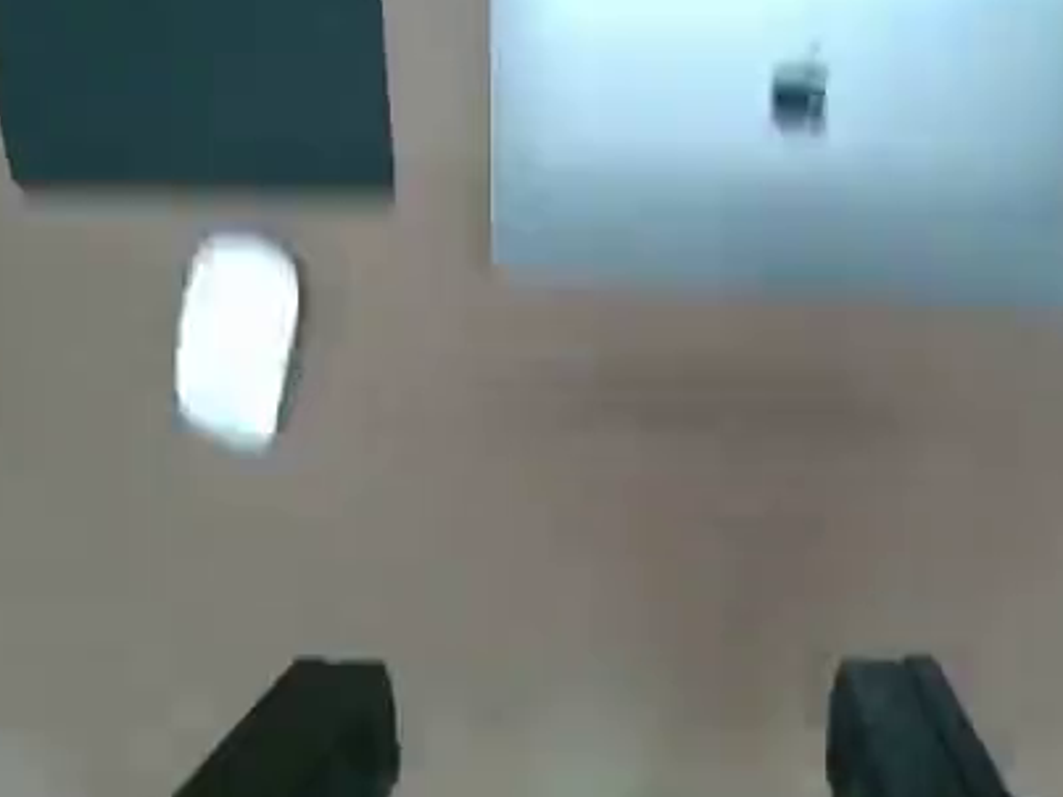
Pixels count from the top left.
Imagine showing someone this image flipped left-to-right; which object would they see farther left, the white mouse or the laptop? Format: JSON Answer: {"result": "the laptop"}
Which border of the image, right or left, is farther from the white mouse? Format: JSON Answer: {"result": "right"}
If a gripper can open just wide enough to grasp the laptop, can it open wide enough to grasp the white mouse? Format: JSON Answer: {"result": "yes"}
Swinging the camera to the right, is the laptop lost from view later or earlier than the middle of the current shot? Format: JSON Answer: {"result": "later"}
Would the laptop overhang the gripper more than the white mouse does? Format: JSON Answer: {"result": "yes"}
